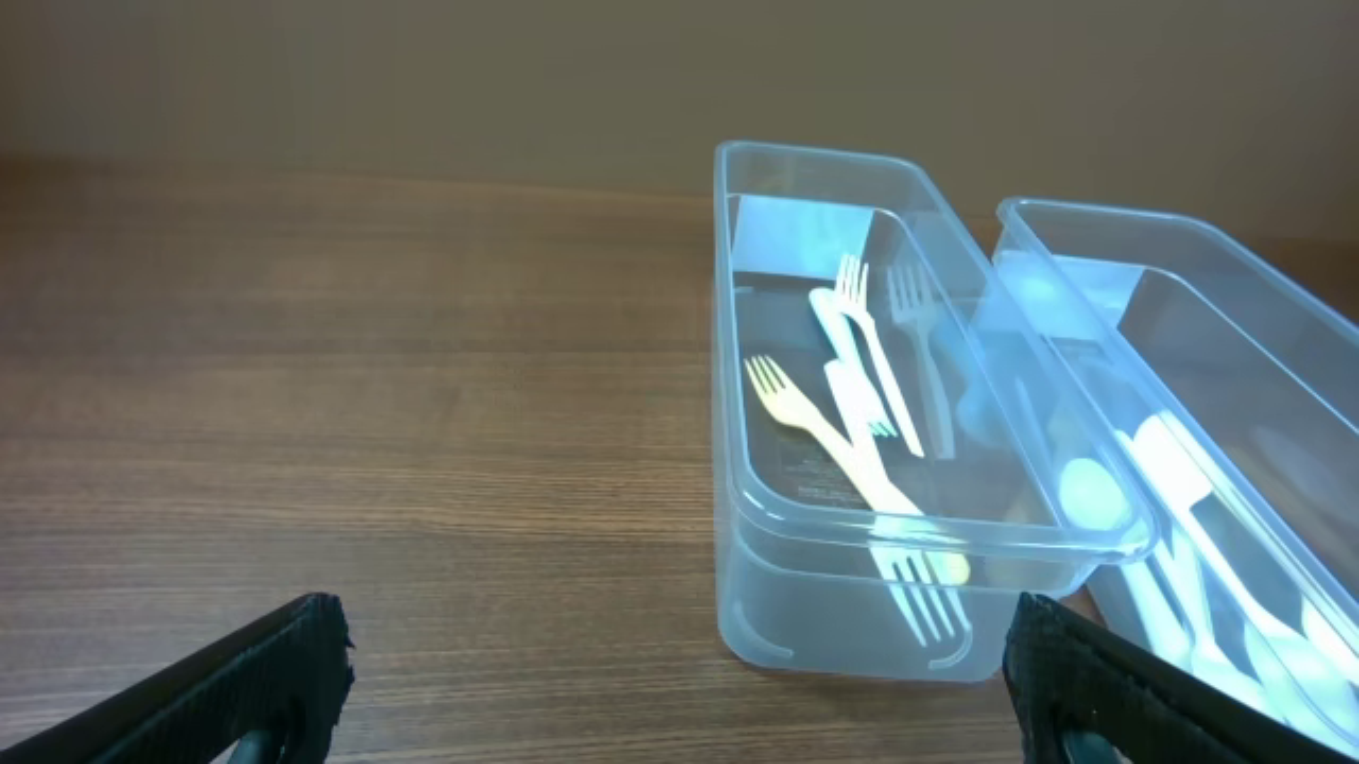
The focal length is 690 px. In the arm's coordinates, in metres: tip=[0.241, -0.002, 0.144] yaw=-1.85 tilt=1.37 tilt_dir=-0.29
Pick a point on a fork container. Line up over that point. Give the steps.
Fork container: at (765, 574)
Going straight down, the gripper lands: below the image
Error right in the image: about 0.036 m
Error up in the image: about 0.083 m
Image right, in the arm's axes = (cos(yaw), sin(yaw)) = (cos(-1.85), sin(-1.85)) = (-0.276, -0.961)
Image up, in the arm's axes = (-sin(yaw), cos(yaw)) = (0.961, -0.276)
Move = error right * image right + error up * image up = 0.036 * (-0.276, -0.961) + 0.083 * (0.961, -0.276) = (0.070, -0.058) m
Goal = tip + move = (0.241, -0.002) + (0.070, -0.058) = (0.311, -0.060) m
Distance to move = sqrt(0.070^2 + (-0.058)^2) = 0.091 m
Lined up already (within 0.02 m)? 0.091 >= 0.02, so no
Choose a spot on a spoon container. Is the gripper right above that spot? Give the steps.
Spoon container: at (1275, 300)
Going straight down, the gripper lands: below the image
Error right in the image: about 0.312 m
Error up in the image: about 0.253 m
Image right, in the arm's axes = (cos(yaw), sin(yaw)) = (cos(-1.85), sin(-1.85)) = (-0.276, -0.961)
Image up, in the arm's axes = (-sin(yaw), cos(yaw)) = (0.961, -0.276)
Move = error right * image right + error up * image up = 0.312 * (-0.276, -0.961) + 0.253 * (0.961, -0.276) = (0.157, -0.370) m
Goal = tip + move = (0.241, -0.002) + (0.157, -0.370) = (0.398, -0.372) m
Distance to move = sqrt(0.157^2 + (-0.370)^2) = 0.402 m
Lined up (within 0.02 m)? 0.402 >= 0.02, so no
